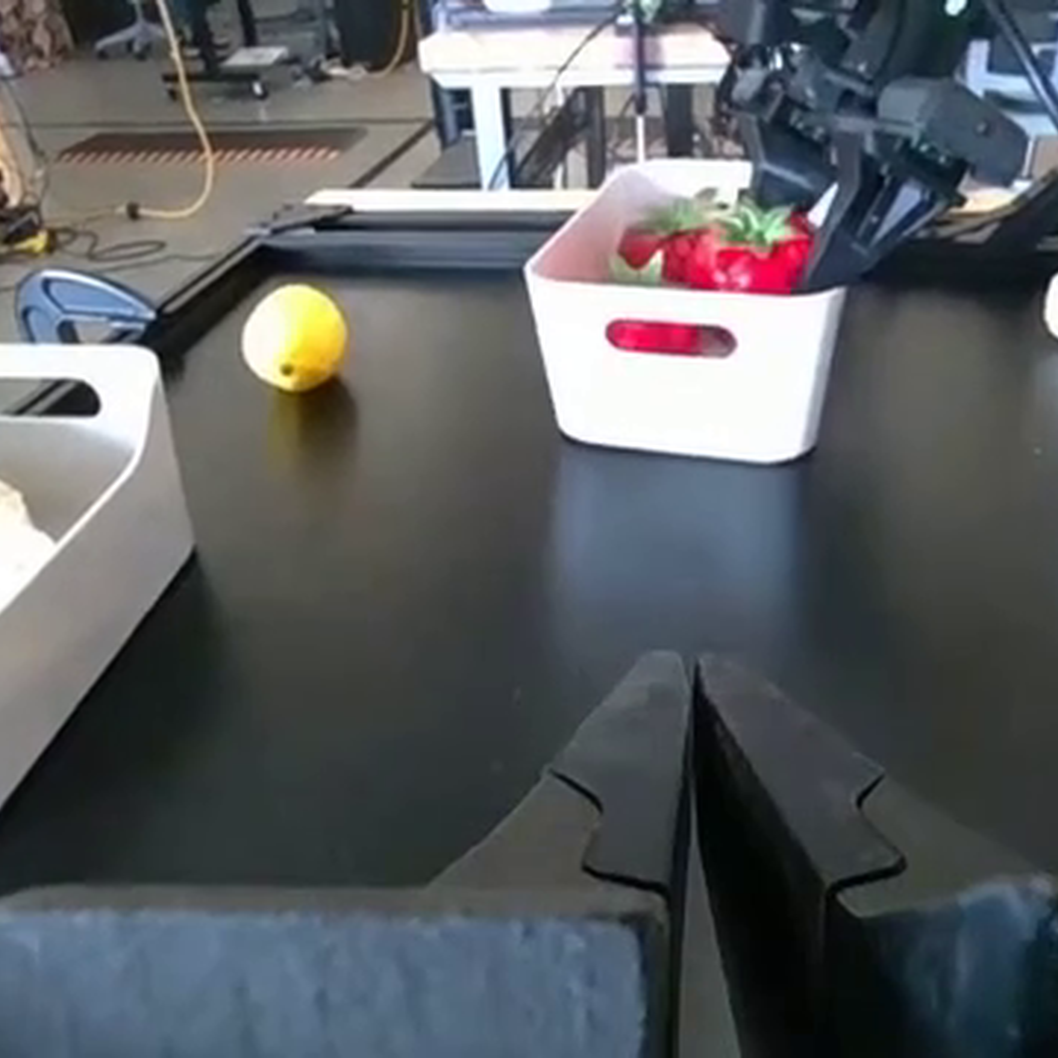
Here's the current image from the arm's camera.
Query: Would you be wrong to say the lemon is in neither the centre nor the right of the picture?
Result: no
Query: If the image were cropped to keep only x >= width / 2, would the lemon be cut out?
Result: yes
